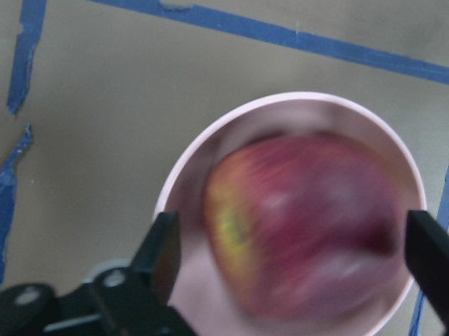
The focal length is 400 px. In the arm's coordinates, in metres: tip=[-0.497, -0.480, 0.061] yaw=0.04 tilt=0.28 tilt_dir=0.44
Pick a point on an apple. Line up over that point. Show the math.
Apple: at (302, 210)
Going straight down, the gripper lands at: (291, 227)
Gap right in the picture: about 0.000 m
Gap up in the picture: about 0.010 m
Picture right, in the arm's axes = (cos(yaw), sin(yaw)) = (cos(0.04), sin(0.04)) = (0.999, 0.040)
Picture up, in the arm's axes = (-sin(yaw), cos(yaw)) = (-0.040, 0.999)
Move = gap right * picture right + gap up * picture up = 0.000 * (0.999, 0.040) + 0.010 * (-0.040, 0.999) = (0.000, 0.010) m
Target = tip + move = (-0.497, -0.480) + (0.000, 0.010) = (-0.497, -0.470) m
Distance to move = sqrt(0.000^2 + 0.010^2) = 0.010 m
Lined up already (within 0.02 m)? 0.010 < 0.02, so yes
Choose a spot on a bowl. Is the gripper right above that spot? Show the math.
Bowl: at (201, 297)
Going straight down, the gripper lands at: (291, 227)
Gap right in the picture: about -0.033 m
Gap up in the picture: about -0.052 m
Picture right, in the arm's axes = (cos(yaw), sin(yaw)) = (cos(0.04), sin(0.04)) = (0.999, 0.040)
Picture up, in the arm's axes = (-sin(yaw), cos(yaw)) = (-0.040, 0.999)
Move = gap right * picture right + gap up * picture up = -0.033 * (0.999, 0.040) + (-0.052) * (-0.040, 0.999) = (-0.031, -0.053) m
Target = tip + move = (-0.497, -0.480) + (-0.031, -0.053) = (-0.528, -0.533) m
Distance to move = sqrt((-0.031)^2 + (-0.053)^2) = 0.061 m
Lined up (within 0.02 m)? 0.061 >= 0.02, so no
